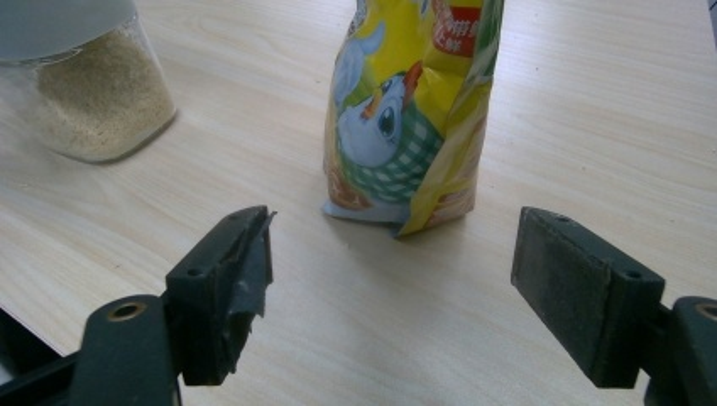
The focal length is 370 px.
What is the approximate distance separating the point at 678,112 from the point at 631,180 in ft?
0.29

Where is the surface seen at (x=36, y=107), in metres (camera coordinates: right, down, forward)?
(-0.168, -0.050, 0.191)

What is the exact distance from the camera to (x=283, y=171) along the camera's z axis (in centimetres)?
21.9

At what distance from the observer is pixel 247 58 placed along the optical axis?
30.4 centimetres

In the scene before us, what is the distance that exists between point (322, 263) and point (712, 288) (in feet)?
0.59

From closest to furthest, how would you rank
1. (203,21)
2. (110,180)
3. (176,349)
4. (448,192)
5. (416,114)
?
(176,349) → (416,114) → (448,192) → (110,180) → (203,21)

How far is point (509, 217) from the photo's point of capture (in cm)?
19.5

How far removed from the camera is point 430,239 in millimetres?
187

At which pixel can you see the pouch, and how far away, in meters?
(413, 109), 0.126 meters

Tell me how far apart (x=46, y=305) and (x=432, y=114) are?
191mm

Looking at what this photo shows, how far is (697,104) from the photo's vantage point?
25.7cm

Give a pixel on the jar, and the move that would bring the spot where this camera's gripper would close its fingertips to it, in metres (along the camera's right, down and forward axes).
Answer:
(92, 93), offset (-0.151, -0.065, 0.082)

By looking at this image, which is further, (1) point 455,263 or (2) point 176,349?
(1) point 455,263

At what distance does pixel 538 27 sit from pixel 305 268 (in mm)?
310

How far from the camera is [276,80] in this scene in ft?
0.93

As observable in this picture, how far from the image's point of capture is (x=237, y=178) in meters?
0.22

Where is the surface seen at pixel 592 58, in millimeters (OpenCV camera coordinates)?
(192, -118, 298)

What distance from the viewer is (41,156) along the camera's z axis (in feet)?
0.77

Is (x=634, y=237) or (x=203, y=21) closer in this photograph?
(x=634, y=237)
